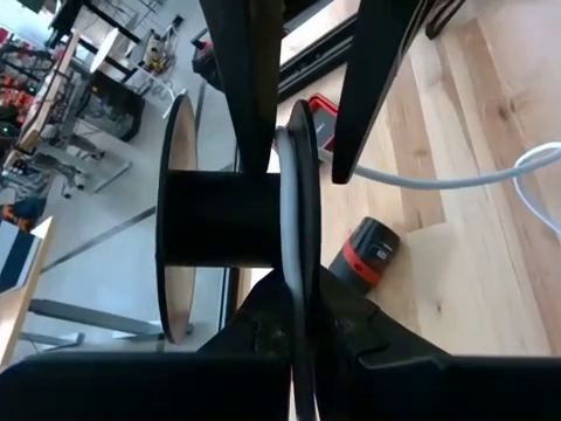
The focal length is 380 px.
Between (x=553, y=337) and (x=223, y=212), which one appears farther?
(x=553, y=337)

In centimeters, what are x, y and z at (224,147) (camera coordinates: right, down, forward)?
(-37.8, -42.2, 255.1)

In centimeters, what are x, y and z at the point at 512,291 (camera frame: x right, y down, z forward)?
(20.6, 7.2, 34.3)

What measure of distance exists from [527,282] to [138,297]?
2576 millimetres

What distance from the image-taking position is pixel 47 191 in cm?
468.9

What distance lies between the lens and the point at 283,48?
2.561 feet

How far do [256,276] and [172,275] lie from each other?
0.471m

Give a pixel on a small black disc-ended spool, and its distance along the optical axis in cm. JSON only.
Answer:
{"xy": [221, 216], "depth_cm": 10.8}

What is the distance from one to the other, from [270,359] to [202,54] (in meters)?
2.497

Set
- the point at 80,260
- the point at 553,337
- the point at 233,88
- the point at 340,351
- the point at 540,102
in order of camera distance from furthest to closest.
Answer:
the point at 80,260 > the point at 540,102 > the point at 553,337 > the point at 233,88 > the point at 340,351

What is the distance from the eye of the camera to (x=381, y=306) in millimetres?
420

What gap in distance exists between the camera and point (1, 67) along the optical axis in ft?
12.594

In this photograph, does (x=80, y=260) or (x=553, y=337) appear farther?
(x=80, y=260)

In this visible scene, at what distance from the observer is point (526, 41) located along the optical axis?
1.419 feet

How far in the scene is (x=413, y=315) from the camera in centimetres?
39.3

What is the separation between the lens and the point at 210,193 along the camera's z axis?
109 millimetres

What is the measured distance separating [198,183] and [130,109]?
4.375m

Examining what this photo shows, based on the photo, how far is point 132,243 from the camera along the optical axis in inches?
116.27
